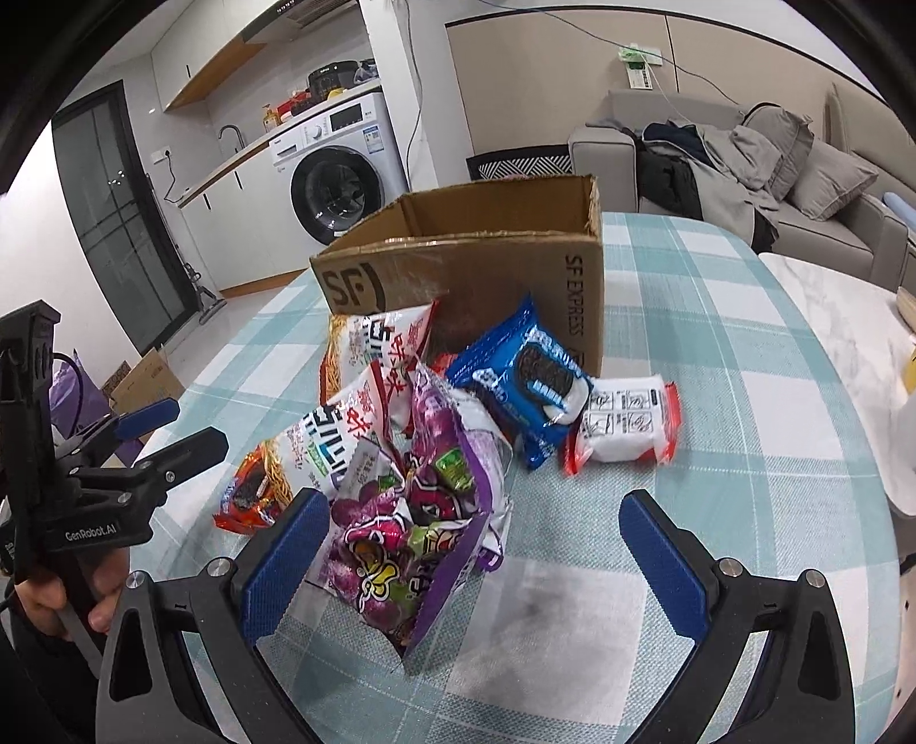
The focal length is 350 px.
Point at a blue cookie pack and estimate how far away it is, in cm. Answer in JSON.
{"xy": [536, 391], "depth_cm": 17.3}
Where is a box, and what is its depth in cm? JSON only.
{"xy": [485, 244], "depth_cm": 17.6}
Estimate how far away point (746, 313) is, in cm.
25.0
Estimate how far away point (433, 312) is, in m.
0.21
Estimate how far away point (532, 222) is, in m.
0.29
